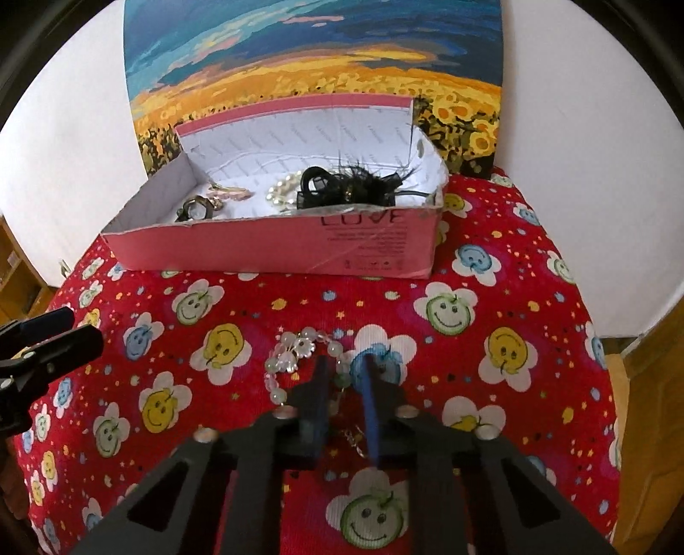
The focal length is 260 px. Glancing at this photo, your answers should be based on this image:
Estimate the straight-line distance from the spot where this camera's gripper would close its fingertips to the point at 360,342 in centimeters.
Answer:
1.6

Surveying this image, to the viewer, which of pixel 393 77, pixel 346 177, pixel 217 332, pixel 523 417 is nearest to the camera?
pixel 523 417

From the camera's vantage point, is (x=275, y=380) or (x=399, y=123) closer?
(x=275, y=380)

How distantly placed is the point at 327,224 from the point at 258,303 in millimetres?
66

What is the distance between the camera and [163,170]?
0.742 feet

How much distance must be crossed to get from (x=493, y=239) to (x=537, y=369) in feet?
0.366

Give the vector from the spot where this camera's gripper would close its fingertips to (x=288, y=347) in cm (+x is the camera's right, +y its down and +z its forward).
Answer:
(-3.0, -0.9, 0.5)

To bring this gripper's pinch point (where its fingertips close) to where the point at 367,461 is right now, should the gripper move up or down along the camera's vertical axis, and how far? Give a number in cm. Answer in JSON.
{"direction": "down", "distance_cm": 3.6}

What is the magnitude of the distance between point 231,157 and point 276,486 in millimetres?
326

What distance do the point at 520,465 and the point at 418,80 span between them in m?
0.309

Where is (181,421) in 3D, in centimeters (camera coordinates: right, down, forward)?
(-8.8, 6.8, 11.0)

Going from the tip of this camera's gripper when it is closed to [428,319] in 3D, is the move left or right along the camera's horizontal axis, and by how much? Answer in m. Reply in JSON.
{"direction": "right", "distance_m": 0.046}

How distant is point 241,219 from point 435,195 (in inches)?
4.24

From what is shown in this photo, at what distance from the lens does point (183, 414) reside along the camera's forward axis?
0.113 m

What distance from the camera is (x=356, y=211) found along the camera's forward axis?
0.126 m

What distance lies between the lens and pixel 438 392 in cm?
11.6

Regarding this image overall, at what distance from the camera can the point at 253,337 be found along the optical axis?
0.143m

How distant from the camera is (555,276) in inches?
6.06

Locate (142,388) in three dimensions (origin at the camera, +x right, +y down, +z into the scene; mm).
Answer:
(-126, 58, 121)

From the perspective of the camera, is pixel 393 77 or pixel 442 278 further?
pixel 393 77

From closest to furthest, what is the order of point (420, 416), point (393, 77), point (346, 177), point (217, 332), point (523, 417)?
point (420, 416) → point (523, 417) → point (217, 332) → point (346, 177) → point (393, 77)

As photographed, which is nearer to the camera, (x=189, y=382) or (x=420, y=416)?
(x=420, y=416)

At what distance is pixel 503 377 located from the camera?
114 mm

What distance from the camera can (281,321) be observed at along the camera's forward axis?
14.8cm

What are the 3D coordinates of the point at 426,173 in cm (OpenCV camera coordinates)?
(7.4, -11.0, 20.6)

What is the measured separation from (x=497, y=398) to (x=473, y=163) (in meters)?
0.260

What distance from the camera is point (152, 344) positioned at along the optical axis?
5.56 inches
